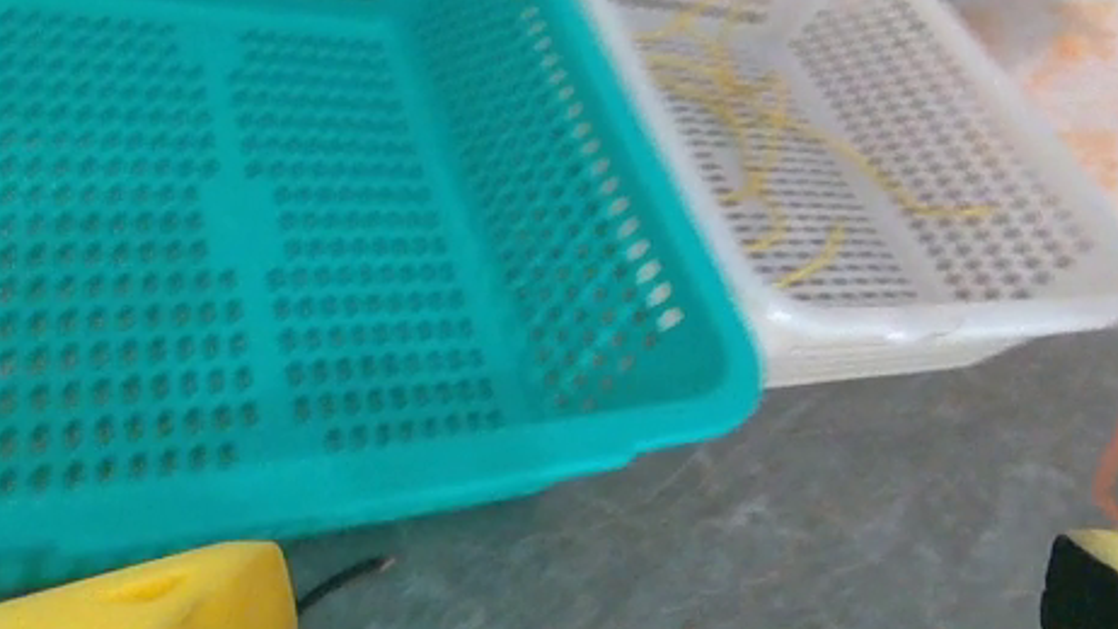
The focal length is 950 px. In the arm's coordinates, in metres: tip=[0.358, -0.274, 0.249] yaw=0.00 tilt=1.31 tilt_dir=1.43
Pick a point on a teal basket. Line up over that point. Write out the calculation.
Teal basket: at (581, 257)
Spot straight below the gripper: below the image
Offset right in the image ≈ 0.046 m
Offset up in the image ≈ 0.225 m
Image right, in the arm's axes = (cos(yaw), sin(yaw)) = (cos(0.00), sin(0.00)) = (1.000, 0.000)
Image up, in the arm's axes = (-sin(yaw), cos(yaw)) = (0.000, 1.000)
Move = offset right × image right + offset up × image up = 0.046 × (1.000, 0.000) + 0.225 × (0.000, 1.000) = (0.046, 0.225) m
Target = tip + move = (0.358, -0.274) + (0.046, 0.225) = (0.404, -0.049) m
Distance to move = √(0.046² + 0.225²) = 0.230 m
Already lined up (within 0.02 m)? 0.230 ≥ 0.02, so no
